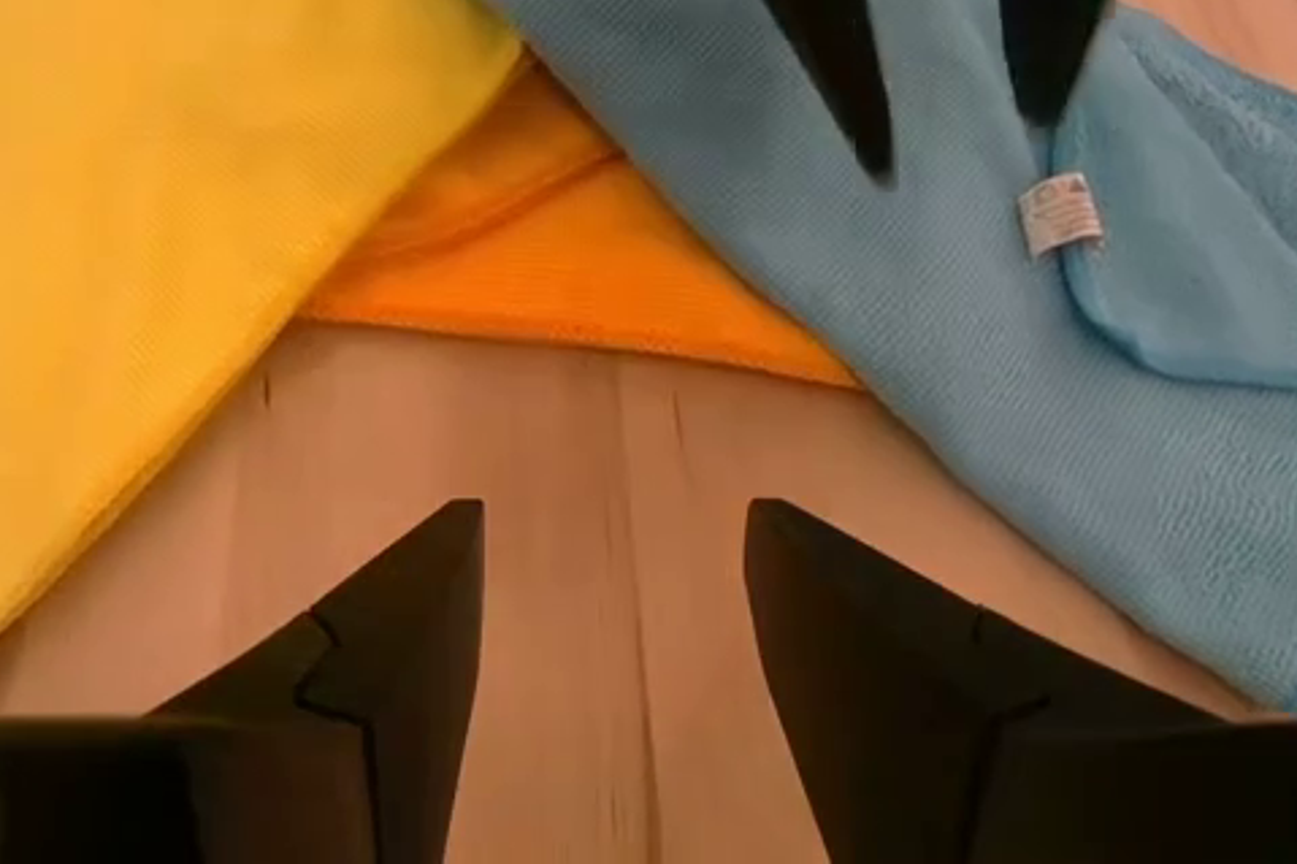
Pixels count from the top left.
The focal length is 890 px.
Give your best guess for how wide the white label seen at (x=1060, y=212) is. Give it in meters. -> 0.020m
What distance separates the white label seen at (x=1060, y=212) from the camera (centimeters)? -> 23.8cm
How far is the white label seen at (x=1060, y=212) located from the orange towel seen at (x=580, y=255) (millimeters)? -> 131mm
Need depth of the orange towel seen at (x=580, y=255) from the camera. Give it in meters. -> 0.233m
